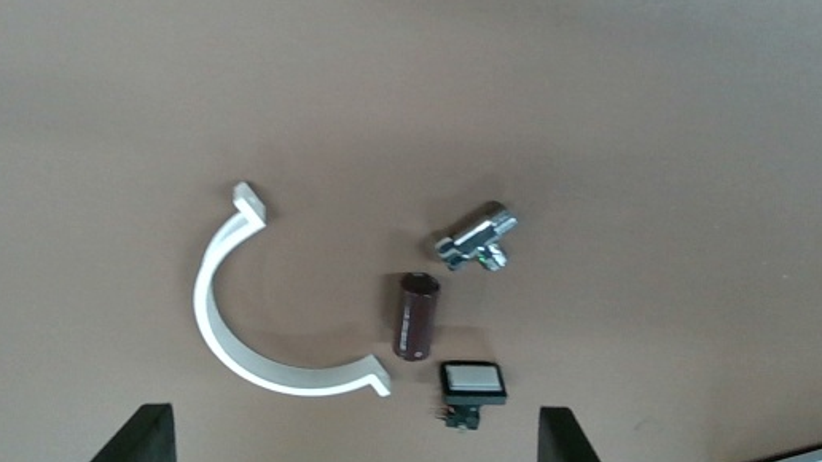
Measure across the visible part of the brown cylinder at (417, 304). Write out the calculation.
True size ≈ 6.7 cm
Opposite edges: (412, 361), (420, 273)
Size in the image = √((420 − 412)² + (361 − 273)²) = 88 px
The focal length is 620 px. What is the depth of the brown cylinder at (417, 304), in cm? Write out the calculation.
Depth = focal length × true size / size in the image = 620 × 6.7 / 88 = 47.2 cm
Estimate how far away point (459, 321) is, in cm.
48.6
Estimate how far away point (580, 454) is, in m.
0.13
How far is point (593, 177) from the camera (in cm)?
44.2
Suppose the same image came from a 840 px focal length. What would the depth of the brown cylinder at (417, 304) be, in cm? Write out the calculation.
Depth = focal length × true size / size in the image = 840 × 6.7 / 88 = 64.0 cm
